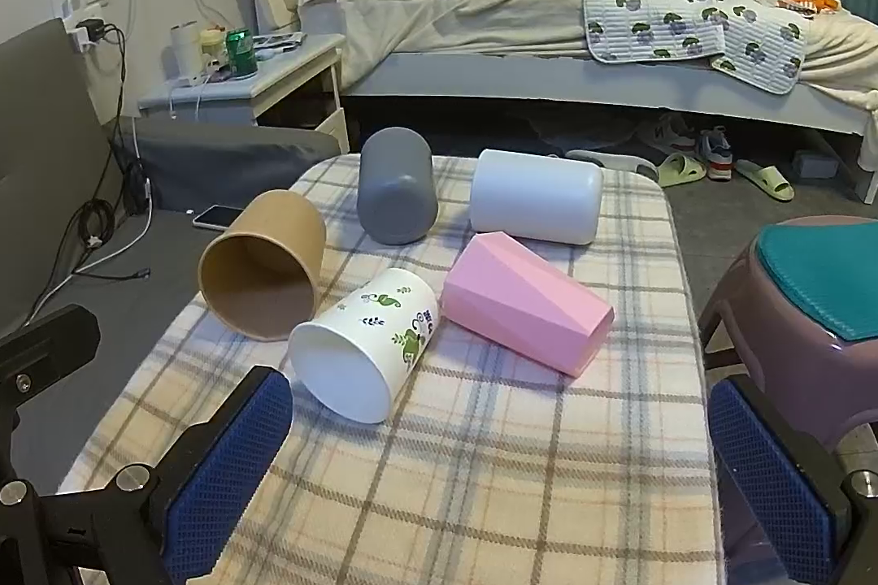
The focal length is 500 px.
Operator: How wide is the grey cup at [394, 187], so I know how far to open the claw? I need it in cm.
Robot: 6.5 centimetres
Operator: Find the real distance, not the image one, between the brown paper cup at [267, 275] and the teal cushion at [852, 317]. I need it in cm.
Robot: 53.8 centimetres
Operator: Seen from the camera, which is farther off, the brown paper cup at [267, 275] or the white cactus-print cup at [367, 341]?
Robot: The brown paper cup
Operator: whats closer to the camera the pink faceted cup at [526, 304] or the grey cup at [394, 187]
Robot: The pink faceted cup
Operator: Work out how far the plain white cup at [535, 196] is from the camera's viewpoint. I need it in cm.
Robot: 39.9 centimetres
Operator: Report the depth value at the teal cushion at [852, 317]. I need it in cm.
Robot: 39.8 centimetres
